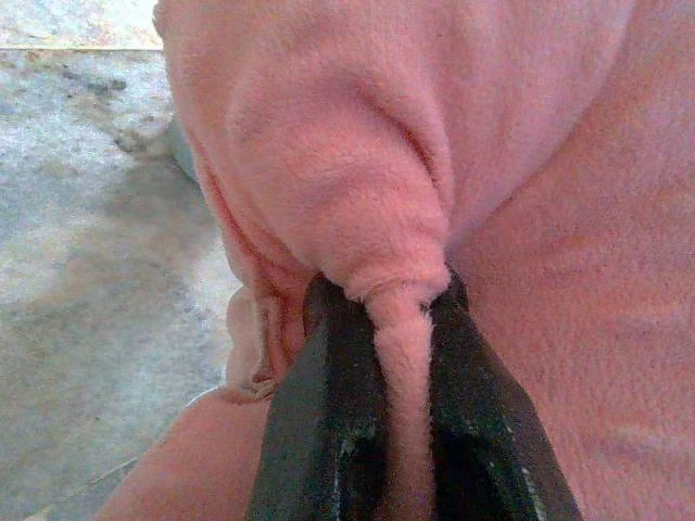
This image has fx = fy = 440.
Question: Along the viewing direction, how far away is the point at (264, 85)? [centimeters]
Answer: 7.0 cm

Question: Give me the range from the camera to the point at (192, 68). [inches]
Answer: 3.1 in

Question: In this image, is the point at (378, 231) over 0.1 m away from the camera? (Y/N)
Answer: N

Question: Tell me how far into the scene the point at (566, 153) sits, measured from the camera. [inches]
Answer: 3.6 in

